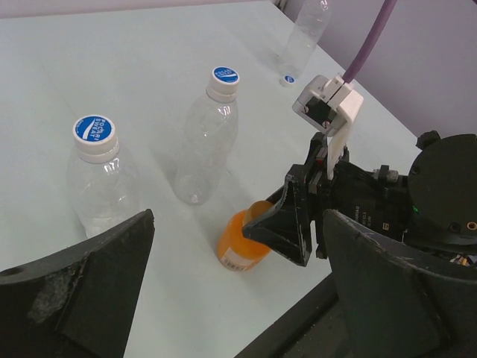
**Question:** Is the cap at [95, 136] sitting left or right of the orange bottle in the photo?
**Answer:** Left.

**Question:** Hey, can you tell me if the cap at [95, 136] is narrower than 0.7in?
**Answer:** No.

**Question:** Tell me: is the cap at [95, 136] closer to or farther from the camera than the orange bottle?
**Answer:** Closer.

